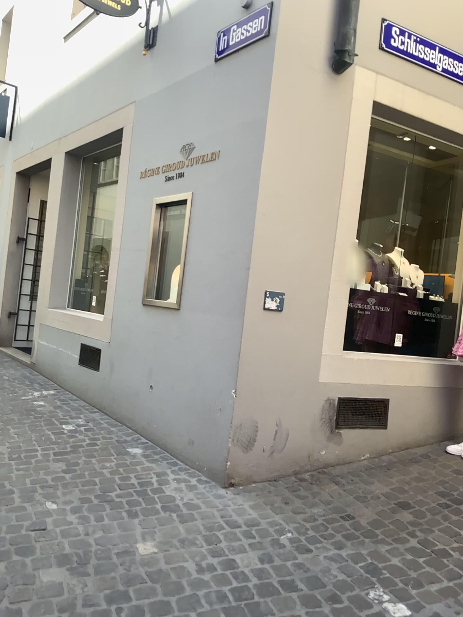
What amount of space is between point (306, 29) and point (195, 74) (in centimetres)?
92

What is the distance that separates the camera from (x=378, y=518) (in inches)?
110

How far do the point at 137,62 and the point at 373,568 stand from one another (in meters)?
4.33

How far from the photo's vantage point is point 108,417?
428cm

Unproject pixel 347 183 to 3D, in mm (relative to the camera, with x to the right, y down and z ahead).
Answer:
(764, -823, 3412)

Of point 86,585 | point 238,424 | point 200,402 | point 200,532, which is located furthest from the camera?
point 200,402

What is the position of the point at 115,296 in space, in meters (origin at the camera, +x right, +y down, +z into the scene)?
(-0.99, -0.09, 4.36)

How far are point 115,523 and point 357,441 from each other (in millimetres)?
1801

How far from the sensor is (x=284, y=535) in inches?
102

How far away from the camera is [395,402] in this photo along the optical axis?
12.3ft

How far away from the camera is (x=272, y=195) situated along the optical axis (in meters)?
3.13

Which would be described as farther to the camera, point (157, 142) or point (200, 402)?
point (157, 142)

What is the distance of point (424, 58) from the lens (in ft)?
11.9

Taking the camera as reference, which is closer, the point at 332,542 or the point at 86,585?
the point at 86,585

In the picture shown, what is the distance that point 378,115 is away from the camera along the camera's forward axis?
3602mm

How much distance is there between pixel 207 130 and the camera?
355 centimetres

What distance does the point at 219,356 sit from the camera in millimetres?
3236

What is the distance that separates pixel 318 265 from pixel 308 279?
0.12m

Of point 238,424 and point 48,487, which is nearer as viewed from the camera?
point 48,487

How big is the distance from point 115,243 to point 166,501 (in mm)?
2431

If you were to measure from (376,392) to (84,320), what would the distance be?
284cm

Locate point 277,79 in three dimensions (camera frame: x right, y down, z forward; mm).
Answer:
(270, -1371, 3092)

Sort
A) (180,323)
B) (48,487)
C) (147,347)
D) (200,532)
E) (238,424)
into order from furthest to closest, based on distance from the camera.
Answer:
(147,347) > (180,323) > (238,424) > (48,487) > (200,532)
